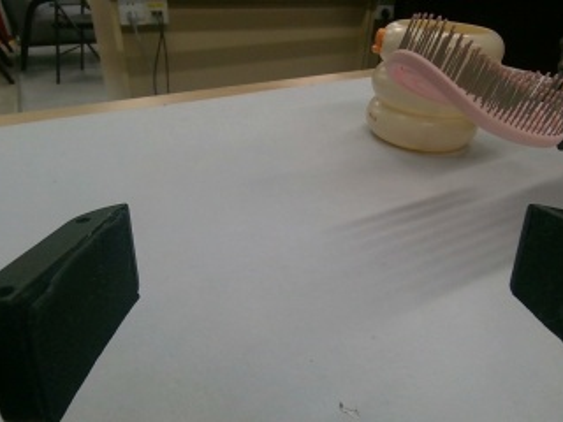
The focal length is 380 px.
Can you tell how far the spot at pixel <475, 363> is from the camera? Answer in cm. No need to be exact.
17cm
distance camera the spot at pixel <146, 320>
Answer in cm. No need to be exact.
18cm
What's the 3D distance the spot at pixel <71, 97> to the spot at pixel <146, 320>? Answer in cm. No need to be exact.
280cm
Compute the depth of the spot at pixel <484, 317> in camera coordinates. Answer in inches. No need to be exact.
7in
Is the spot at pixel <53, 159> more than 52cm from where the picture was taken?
nope
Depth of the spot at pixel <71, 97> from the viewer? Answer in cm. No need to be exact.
251cm
